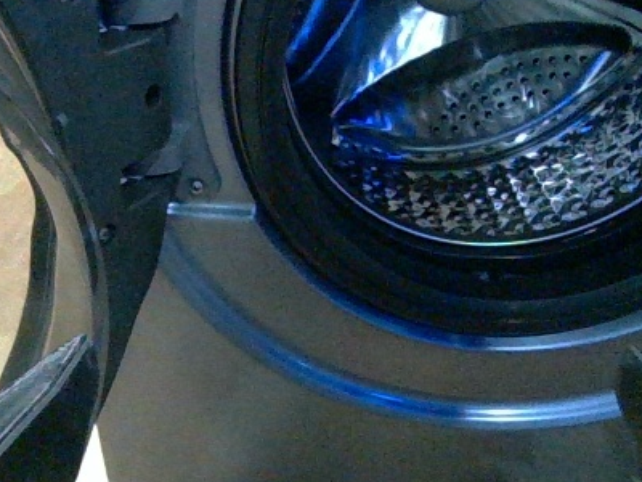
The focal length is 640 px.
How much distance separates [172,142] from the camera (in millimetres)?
371

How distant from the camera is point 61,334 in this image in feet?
0.840

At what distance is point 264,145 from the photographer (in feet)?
1.272

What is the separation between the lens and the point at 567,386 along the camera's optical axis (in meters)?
0.491

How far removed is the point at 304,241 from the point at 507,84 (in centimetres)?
45.7

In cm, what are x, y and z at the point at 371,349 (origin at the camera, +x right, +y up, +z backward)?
(3.7, -8.0, -47.6)

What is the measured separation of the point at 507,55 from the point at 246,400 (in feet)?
1.736

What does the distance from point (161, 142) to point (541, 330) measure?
0.303m

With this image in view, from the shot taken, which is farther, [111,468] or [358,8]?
[358,8]

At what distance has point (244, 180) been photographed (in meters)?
0.401

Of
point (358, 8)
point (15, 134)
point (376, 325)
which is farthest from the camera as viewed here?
point (358, 8)

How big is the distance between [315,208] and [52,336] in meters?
0.204

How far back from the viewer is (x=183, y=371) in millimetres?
482

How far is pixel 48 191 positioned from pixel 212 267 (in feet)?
0.756

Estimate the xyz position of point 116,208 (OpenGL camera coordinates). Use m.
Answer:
(-0.105, 0.017, -0.323)

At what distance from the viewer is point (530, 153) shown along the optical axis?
2.360 feet

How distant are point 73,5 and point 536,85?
626 mm

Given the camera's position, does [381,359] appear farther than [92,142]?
Yes

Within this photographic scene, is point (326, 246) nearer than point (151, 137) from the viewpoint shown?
No

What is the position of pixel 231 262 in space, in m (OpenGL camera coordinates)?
(-0.060, -0.015, -0.431)

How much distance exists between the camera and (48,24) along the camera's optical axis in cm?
24.5

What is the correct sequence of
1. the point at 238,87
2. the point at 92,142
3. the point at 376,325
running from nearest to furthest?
the point at 92,142
the point at 238,87
the point at 376,325

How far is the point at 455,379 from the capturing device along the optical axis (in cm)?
49.2
